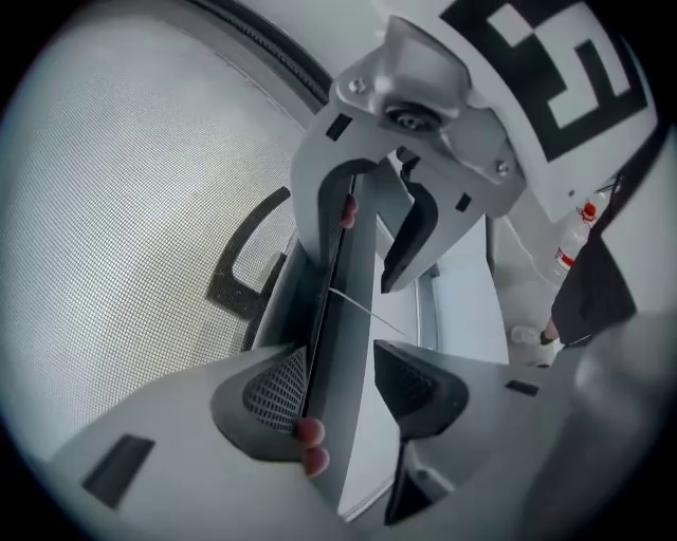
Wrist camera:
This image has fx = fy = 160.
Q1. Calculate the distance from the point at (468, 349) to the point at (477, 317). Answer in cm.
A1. about 14.5 cm

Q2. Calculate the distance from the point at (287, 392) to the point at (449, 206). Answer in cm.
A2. about 12.1 cm

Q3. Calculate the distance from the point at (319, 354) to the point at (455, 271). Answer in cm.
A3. about 88.3 cm

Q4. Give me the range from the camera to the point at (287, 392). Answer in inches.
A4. about 2.4 in

